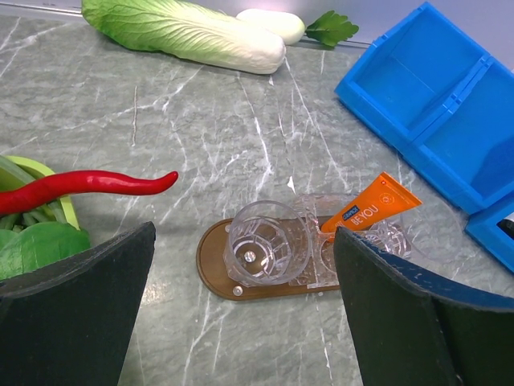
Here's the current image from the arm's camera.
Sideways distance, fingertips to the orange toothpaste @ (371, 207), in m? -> Right by 0.124 metres
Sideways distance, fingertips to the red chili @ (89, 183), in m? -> Left by 0.146 metres
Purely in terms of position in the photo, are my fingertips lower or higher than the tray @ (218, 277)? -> Higher
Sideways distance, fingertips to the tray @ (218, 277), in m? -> Left by 0.039 metres
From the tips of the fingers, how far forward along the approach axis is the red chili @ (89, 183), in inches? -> About 4.1 inches
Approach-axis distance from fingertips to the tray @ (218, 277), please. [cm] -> About 7.8 centimetres
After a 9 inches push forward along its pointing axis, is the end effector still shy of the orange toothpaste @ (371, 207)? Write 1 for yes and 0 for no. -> 0
